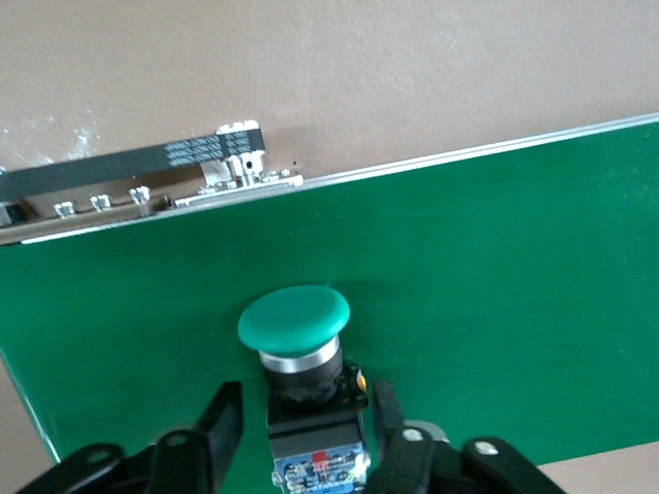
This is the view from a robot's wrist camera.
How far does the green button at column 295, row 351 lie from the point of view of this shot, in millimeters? ~134 millimeters
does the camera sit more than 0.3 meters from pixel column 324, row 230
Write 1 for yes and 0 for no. 0
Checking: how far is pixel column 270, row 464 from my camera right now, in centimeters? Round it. ~17 centimeters
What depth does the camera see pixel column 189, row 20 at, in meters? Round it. ~0.19 meters
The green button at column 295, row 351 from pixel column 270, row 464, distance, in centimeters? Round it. ~7 centimeters
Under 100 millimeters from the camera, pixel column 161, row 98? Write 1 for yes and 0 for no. 0
